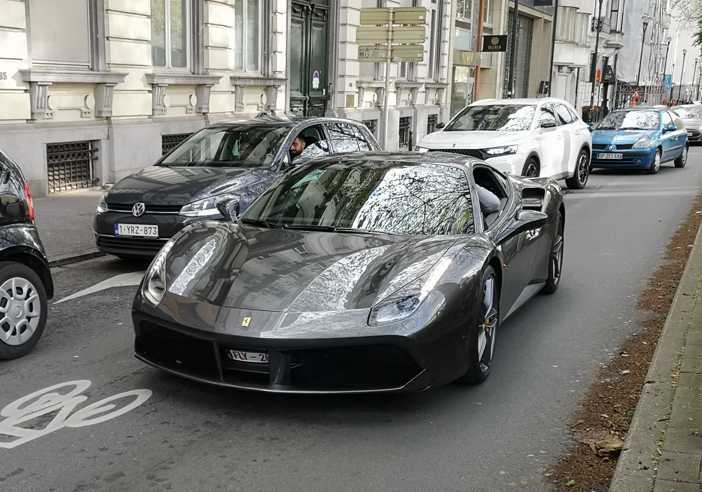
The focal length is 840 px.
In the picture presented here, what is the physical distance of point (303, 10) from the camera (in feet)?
72.2

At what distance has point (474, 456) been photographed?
4.29m

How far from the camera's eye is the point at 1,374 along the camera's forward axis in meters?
5.37

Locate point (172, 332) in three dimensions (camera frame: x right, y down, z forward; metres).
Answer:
(-1.01, 0.49, 4.69)

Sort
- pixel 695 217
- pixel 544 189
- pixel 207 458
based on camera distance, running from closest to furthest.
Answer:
1. pixel 207 458
2. pixel 544 189
3. pixel 695 217

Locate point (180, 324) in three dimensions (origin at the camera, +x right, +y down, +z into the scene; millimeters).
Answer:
(-946, 437, 4637)

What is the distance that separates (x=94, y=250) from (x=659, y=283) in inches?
243

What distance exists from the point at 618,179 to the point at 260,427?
17.2 m

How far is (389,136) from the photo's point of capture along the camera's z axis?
26528 millimetres

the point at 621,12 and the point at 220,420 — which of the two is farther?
the point at 621,12

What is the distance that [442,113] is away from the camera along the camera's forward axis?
31440 millimetres

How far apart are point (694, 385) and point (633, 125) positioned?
18.4 meters

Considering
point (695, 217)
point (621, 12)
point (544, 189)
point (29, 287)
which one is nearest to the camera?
point (29, 287)

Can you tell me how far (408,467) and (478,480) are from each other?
0.34 metres

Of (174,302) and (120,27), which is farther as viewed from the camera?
(120,27)

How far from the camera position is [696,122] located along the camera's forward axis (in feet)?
116

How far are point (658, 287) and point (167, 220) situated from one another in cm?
493

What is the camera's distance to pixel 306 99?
22621 mm

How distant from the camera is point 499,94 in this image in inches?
1541

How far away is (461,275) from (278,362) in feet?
3.97

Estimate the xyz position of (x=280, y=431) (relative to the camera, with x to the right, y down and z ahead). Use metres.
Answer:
(-0.38, 1.00, 4.48)

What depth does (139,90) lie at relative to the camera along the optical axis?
612 inches

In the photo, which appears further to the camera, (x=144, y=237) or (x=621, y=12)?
(x=621, y=12)
